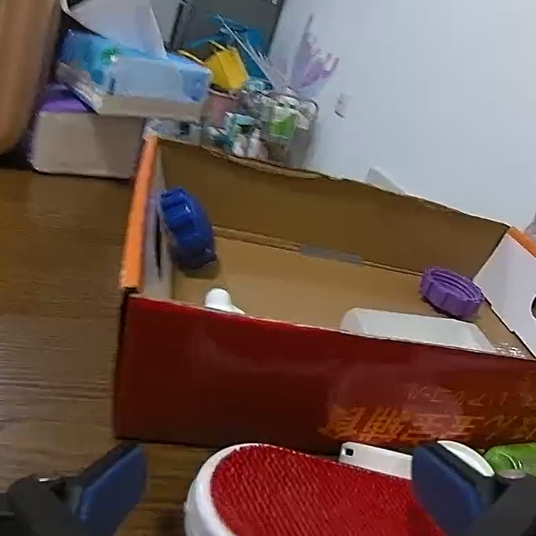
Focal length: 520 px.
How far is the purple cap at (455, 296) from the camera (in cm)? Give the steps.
Real size ≈ 5.3 cm
Edge pixels: (419, 282), (481, 307)
Size in pixels = sqrt((481 - 419)^2 + (307 - 282)^2) = 67 px
Depth = focal length * real size / size in pixels = 520 * 5.3 / 67 = 41.1 cm
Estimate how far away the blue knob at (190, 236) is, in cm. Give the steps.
Real size ≈ 5.5 cm
Edge pixels: (177, 187), (199, 270)
Size in pixels = sqrt((199 - 177)^2 + (270 - 187)^2) = 86 px
Depth = focal length * real size / size in pixels = 520 * 5.5 / 86 = 33.3 cm
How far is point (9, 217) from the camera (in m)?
0.332
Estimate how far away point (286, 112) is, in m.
1.873
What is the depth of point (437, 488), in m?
0.128
